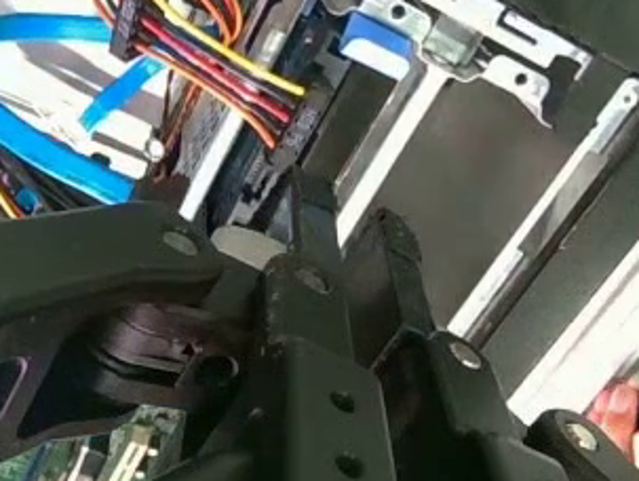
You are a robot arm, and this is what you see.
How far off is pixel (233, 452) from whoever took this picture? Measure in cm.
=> 8.6 cm
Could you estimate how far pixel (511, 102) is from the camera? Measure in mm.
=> 290 mm
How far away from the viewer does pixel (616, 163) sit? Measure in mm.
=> 209 mm
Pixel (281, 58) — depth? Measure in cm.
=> 21.3 cm
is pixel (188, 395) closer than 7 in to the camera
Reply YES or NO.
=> YES
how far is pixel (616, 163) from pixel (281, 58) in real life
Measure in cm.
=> 8.7 cm
